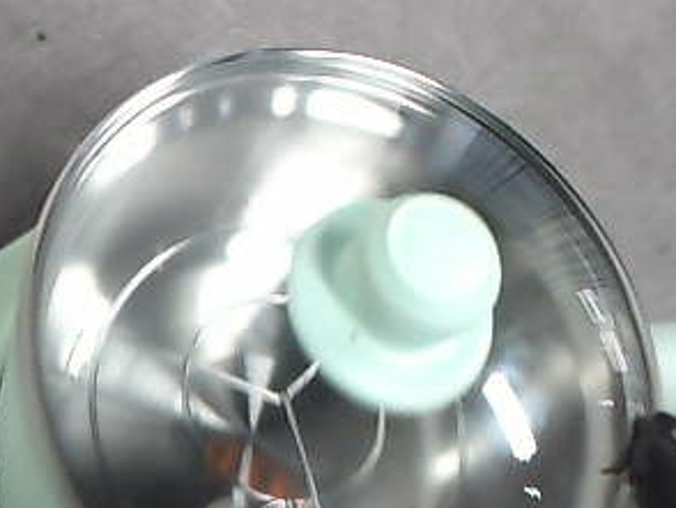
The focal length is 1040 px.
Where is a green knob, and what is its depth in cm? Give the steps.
Position in the image: (403, 299)
Edges: (394, 198), (394, 412)
Apparent size = 412 - 198 = 214 px
Physical size: about 4.5 cm
Depth = focal length * physical size / apparent size = 1040 * 4.5 / 214 = 21.9 cm
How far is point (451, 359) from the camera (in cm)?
22.5
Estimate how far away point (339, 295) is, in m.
0.22
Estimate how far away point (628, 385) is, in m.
0.26
